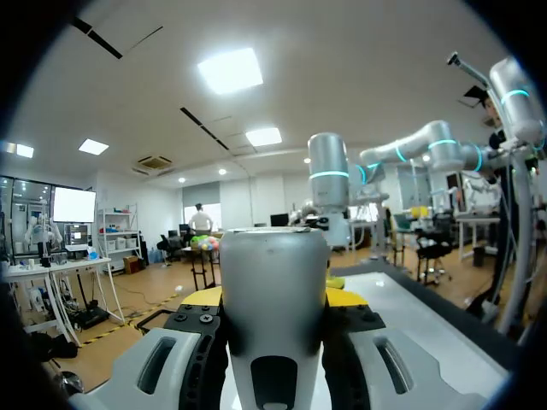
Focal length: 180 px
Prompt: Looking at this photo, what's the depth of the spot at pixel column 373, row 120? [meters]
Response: Around 2.67 metres.

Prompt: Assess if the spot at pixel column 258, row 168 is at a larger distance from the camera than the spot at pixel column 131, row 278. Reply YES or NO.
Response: YES

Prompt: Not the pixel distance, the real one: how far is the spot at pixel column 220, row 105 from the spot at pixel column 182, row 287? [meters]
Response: Close to 2.89 metres.

